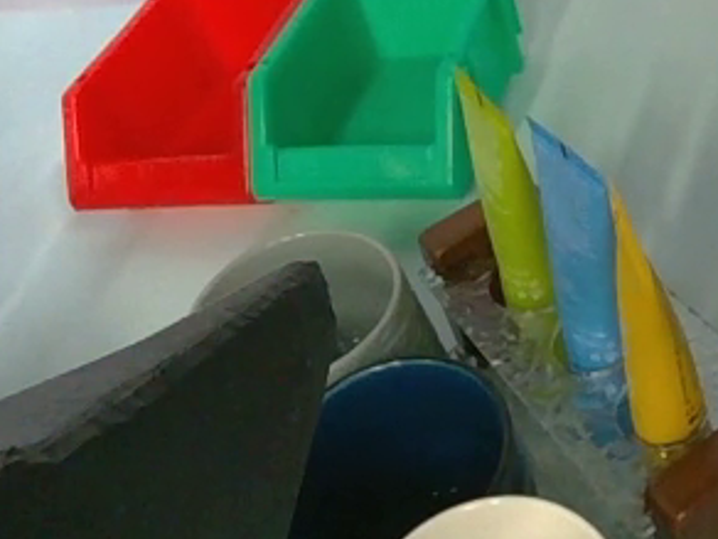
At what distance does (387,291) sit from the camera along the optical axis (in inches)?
18.63

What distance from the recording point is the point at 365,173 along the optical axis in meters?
0.583

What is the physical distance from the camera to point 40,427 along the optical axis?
9.9cm

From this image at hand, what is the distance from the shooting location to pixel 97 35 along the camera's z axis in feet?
2.876

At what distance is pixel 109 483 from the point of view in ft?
0.325

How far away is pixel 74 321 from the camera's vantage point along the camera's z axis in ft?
2.077

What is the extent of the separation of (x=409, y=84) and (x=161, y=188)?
0.162m

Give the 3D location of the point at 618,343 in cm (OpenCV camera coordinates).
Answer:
(9.5, 2.8, 38.7)

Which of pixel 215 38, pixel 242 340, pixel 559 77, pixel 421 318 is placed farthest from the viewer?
pixel 215 38

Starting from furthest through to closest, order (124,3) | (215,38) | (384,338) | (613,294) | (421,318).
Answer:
(124,3), (215,38), (421,318), (384,338), (613,294)

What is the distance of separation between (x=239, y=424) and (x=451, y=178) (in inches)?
17.67

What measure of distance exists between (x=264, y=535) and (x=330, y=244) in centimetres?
34.4

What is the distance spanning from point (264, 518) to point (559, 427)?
26.5 centimetres

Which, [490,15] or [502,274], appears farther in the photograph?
[490,15]

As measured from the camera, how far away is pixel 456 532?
329 mm

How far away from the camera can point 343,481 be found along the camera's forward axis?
0.418 m

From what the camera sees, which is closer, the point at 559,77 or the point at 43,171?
the point at 559,77

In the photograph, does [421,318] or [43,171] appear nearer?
[421,318]

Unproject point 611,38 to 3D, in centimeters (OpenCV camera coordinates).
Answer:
(15.9, -14.8, 65.9)

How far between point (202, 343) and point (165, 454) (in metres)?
0.014

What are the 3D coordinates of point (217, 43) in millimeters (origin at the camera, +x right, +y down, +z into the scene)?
(-92, -154, 754)

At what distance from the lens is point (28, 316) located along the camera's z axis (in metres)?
0.649

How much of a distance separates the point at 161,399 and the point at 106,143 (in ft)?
1.938
